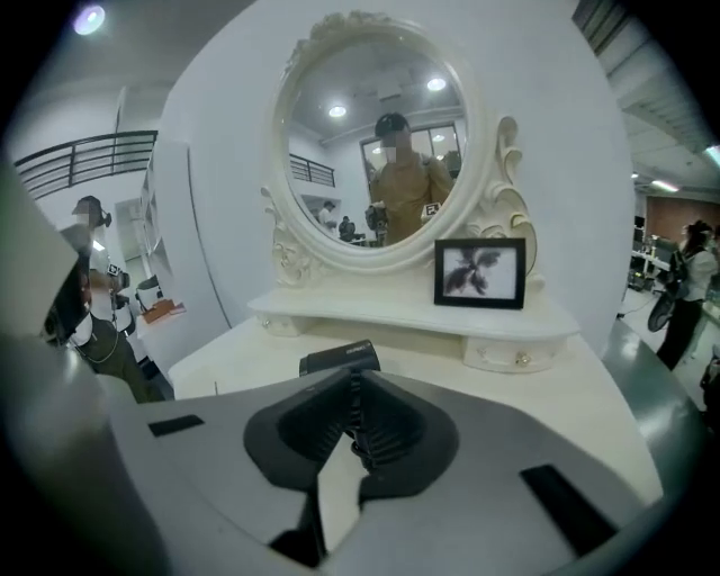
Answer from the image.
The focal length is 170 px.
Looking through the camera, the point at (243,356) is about 304 millimeters away.
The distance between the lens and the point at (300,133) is 397 millimeters.
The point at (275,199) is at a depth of 432 millimeters.
